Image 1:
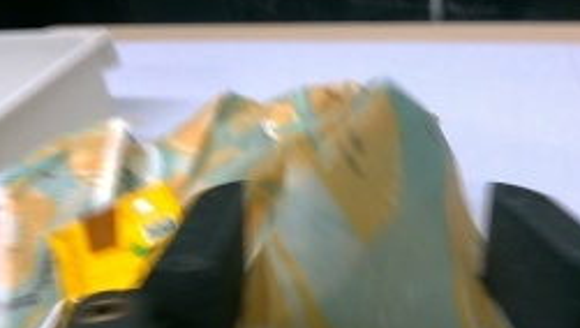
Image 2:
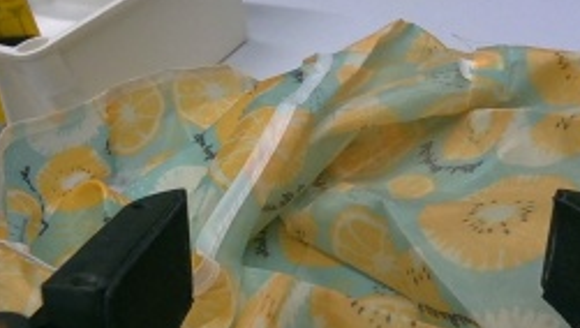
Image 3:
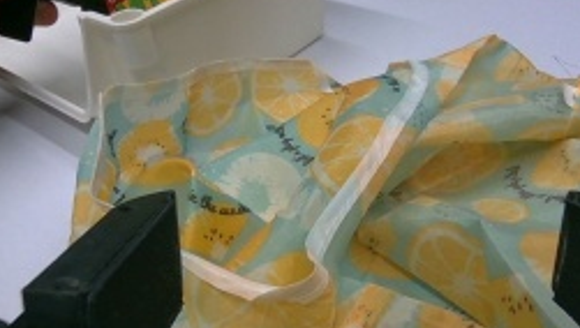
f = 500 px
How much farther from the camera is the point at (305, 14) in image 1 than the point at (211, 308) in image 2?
75.1 in.

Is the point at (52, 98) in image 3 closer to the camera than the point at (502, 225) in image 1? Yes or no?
No.

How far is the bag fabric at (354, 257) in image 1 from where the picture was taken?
~3.5 in.

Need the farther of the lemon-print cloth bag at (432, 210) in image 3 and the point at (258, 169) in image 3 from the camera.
The point at (258, 169) in image 3.

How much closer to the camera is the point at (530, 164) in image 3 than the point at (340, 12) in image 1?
66.9 in.

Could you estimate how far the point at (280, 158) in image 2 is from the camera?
~7.9 in.

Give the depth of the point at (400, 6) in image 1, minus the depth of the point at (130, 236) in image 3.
75.1 in.

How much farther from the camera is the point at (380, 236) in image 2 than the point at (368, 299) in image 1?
3.3 in.

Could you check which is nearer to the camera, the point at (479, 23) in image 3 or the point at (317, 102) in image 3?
The point at (317, 102) in image 3.

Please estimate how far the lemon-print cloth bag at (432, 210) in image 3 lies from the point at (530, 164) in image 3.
~2.3 in.

